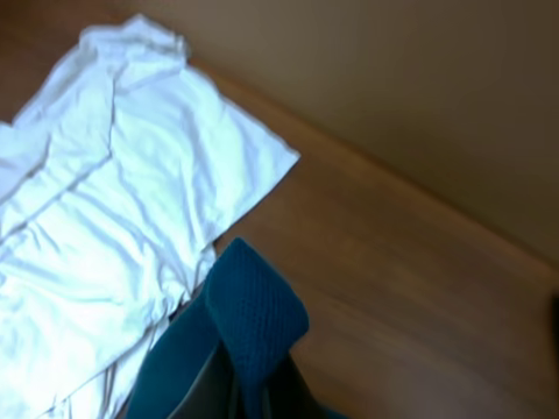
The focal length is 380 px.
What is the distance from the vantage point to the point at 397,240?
1.909 ft

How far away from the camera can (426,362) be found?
20.91 inches

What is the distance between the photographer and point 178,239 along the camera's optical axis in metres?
0.466

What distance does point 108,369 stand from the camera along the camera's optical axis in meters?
0.390

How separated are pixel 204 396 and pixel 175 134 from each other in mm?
482

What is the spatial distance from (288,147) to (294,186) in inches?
2.51

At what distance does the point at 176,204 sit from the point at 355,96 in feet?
0.906

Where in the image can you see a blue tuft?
[254, 305]

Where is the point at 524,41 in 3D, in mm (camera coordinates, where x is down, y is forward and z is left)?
(-158, 367, -229)

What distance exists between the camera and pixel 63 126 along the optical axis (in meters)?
0.450

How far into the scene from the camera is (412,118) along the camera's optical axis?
504 mm

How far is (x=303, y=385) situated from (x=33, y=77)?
0.575 meters

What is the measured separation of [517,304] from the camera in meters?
0.614

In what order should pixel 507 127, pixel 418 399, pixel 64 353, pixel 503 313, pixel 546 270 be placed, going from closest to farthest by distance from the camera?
pixel 64 353, pixel 507 127, pixel 418 399, pixel 503 313, pixel 546 270

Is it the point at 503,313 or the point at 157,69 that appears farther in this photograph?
the point at 503,313

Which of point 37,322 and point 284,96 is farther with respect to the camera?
point 284,96

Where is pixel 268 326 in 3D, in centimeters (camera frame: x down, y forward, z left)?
(2.6, 8.3, 0.3)

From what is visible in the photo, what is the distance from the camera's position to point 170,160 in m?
0.495
